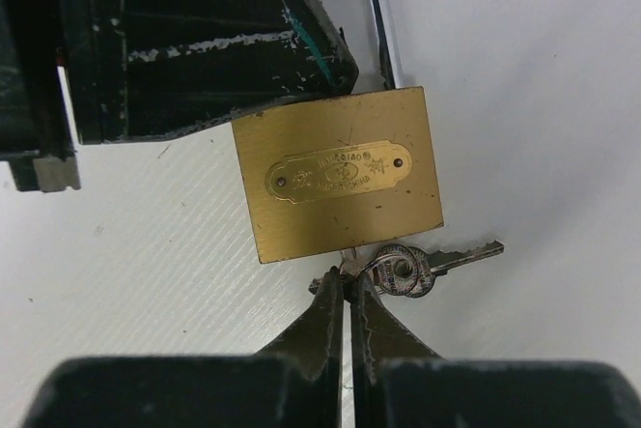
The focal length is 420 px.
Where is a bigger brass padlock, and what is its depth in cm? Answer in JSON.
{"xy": [336, 159], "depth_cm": 13.8}
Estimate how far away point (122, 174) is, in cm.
16.7
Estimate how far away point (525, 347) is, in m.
0.16
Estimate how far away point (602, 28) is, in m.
0.14
